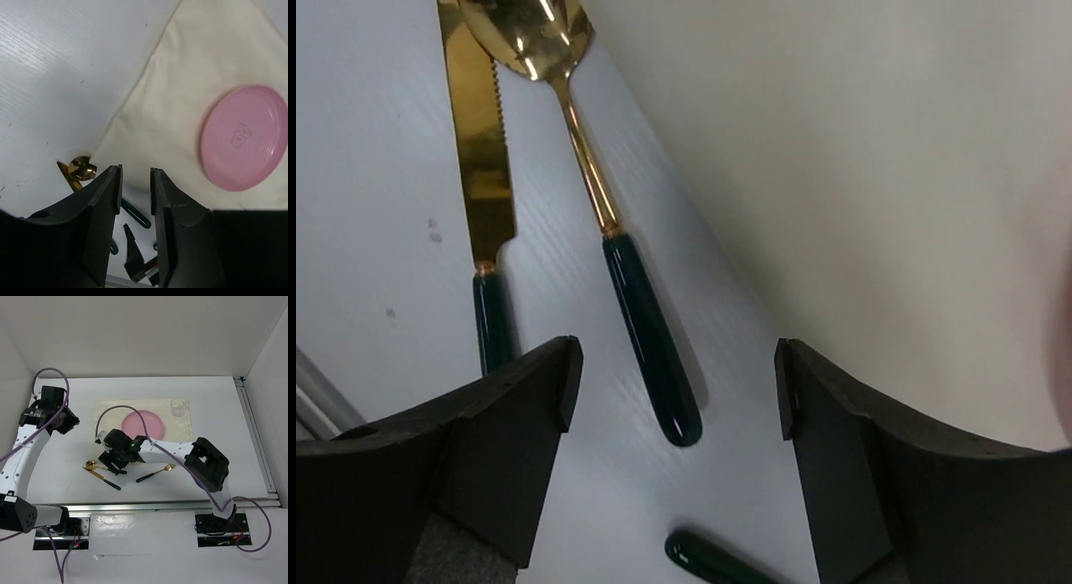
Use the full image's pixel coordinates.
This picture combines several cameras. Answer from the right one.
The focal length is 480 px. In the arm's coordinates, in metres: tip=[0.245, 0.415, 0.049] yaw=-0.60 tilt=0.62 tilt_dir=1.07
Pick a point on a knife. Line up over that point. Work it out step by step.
Knife: at (484, 158)
Going straight down, the gripper lands at: (685, 319)
Offset right in the picture ~ -0.071 m
Offset up in the picture ~ 0.057 m
Picture right, in the arm's axes = (cos(yaw), sin(yaw)) = (cos(-0.60), sin(-0.60)) = (0.825, -0.565)
Picture up, in the arm's axes = (-sin(yaw), cos(yaw)) = (0.565, 0.825)
Move = offset right * picture right + offset up * picture up = -0.071 * (0.825, -0.565) + 0.057 * (0.565, 0.825) = (-0.026, 0.087) m
Goal = tip + move = (0.245, 0.415) + (-0.026, 0.087) = (0.219, 0.502) m
Distance to move = sqrt((-0.026)**2 + 0.087**2) = 0.091 m
Lined up before moving (within 0.02 m)? 0.091 >= 0.02, so no
